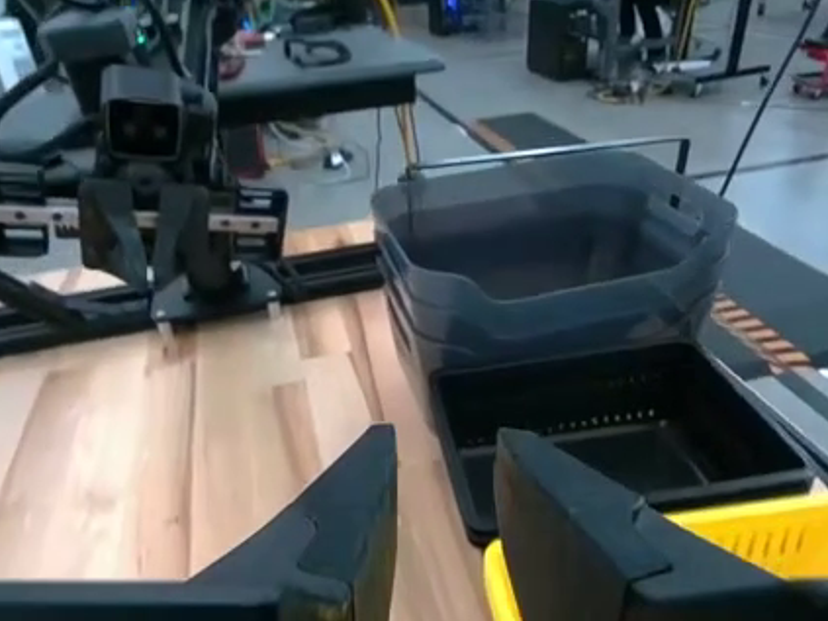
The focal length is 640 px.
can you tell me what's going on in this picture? a gripper's dark jaws hover over a wooden work surface with some plastic containers on the right and another robot arm on the left, in a workshop-like room.
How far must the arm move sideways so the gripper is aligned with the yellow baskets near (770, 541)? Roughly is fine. Right by 15 cm
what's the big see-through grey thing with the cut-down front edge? it's a translucent plastic bin.
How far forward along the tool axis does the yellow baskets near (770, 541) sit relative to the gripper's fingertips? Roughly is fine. 12 cm
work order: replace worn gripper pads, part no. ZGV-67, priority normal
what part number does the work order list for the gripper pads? the part number listed is ZGV-67.
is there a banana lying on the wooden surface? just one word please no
